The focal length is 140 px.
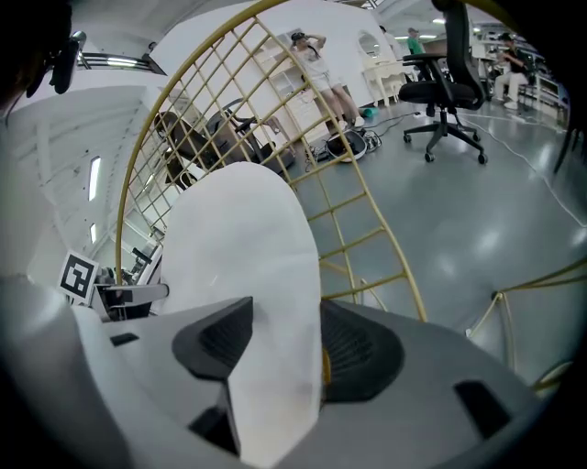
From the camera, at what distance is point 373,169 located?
0.793 m

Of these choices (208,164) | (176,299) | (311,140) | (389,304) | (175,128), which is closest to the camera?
(176,299)

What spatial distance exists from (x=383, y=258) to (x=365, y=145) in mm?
934

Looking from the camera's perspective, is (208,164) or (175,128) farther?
(208,164)

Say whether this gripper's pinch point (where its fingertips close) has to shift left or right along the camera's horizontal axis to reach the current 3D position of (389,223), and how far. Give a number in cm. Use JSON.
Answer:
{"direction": "right", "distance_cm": 45.9}

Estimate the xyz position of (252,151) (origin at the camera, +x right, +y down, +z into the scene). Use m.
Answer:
(-0.386, -0.922, 1.386)

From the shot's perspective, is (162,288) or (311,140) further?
(311,140)

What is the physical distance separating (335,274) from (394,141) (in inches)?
47.76

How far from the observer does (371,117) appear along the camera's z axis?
1.477 meters

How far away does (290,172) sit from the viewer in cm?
152.1

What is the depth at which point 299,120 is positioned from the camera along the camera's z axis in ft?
5.587

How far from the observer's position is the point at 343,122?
1623 mm

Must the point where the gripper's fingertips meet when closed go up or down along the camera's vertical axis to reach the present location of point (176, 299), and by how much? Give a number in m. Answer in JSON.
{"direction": "down", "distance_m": 0.062}

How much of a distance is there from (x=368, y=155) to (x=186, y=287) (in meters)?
1.303

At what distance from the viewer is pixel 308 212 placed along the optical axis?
902 millimetres

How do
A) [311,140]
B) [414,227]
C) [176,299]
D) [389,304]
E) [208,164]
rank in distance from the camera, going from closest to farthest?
1. [176,299]
2. [389,304]
3. [414,227]
4. [208,164]
5. [311,140]

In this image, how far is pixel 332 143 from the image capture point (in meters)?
1.114

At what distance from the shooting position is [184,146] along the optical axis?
763mm

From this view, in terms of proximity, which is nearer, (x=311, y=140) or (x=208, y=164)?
(x=208, y=164)

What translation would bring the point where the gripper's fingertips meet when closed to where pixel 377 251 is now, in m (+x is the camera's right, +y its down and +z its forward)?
(0.376, 0.018, 0.399)

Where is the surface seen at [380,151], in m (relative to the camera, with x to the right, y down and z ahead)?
(0.732, -0.652, 0.874)

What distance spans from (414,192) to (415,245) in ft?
1.016

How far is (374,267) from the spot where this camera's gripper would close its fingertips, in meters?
0.514

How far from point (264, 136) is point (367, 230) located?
4.800 feet

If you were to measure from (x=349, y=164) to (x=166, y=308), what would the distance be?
127.7 centimetres

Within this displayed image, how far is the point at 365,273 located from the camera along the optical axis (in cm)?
48.7

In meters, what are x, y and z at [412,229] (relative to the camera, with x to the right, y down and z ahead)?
(0.514, -0.019, 0.455)
